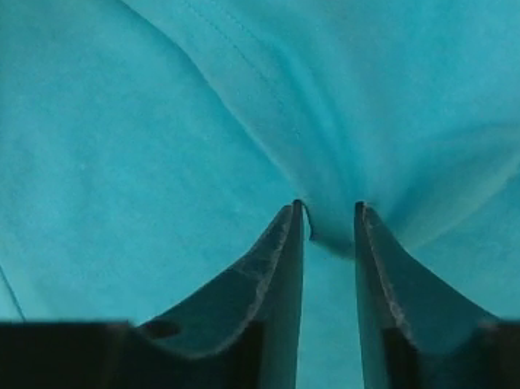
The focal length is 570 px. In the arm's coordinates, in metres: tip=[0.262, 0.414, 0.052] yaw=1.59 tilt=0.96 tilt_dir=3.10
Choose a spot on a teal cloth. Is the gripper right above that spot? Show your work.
Teal cloth: pixel (485, 16)
Where the gripper would land: (320, 217)
Gap right in the image ≈ 0.051 m
Gap up in the image ≈ 0.062 m
Image right, in the arm's axes = (cos(yaw), sin(yaw)) = (cos(1.59), sin(1.59)) = (-0.019, 1.000)
Image up, in the arm's axes = (-sin(yaw), cos(yaw)) = (-1.000, -0.019)
Move = gap right * image right + gap up * image up = 0.051 * (-0.019, 1.000) + 0.062 * (-1.000, -0.019) = (-0.063, 0.050) m
Goal = tip + move = (0.262, 0.414) + (-0.063, 0.050) = (0.199, 0.464) m
Length of the move = sqrt((-0.063)^2 + 0.050^2) = 0.080 m
Lined up (within 0.02 m)? 0.080 >= 0.02, so no
